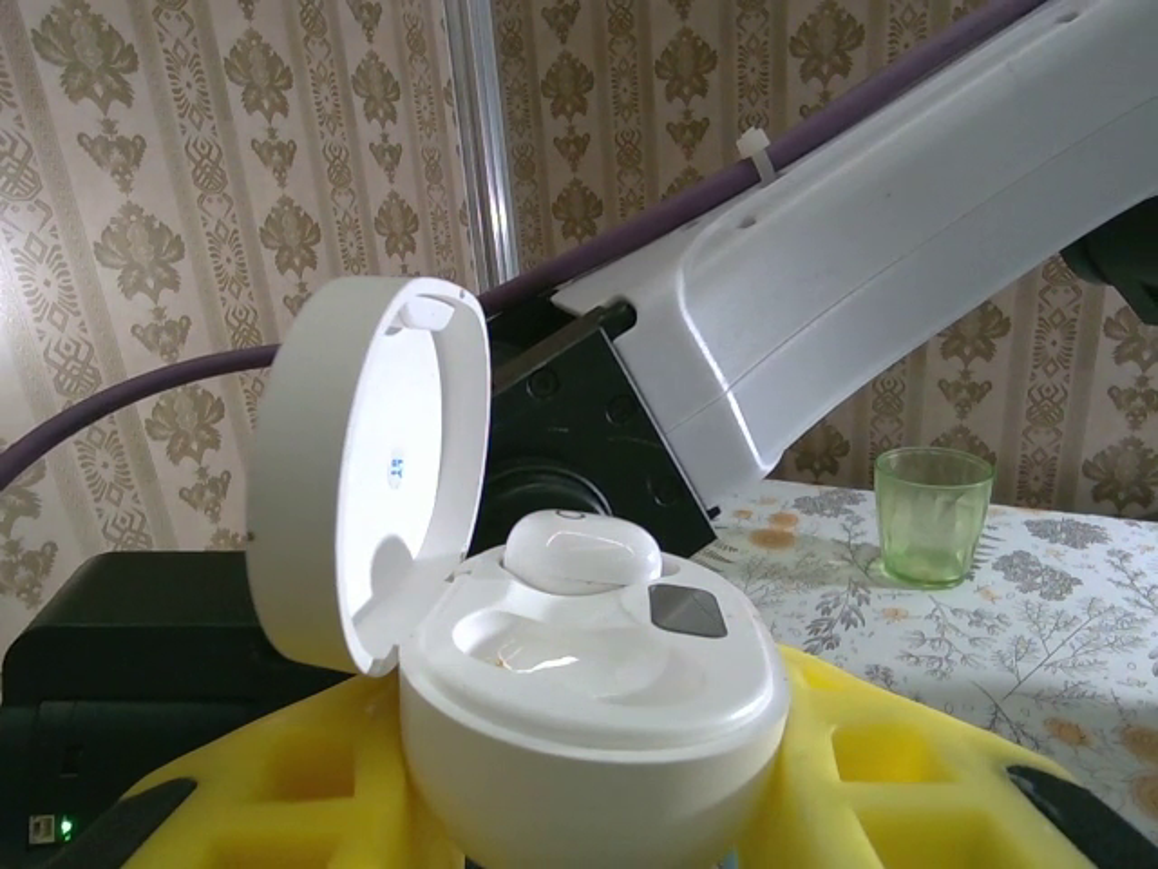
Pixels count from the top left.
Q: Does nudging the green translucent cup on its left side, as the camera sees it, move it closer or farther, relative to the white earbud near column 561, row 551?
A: farther
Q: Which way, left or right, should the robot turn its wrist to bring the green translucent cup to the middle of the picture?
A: right
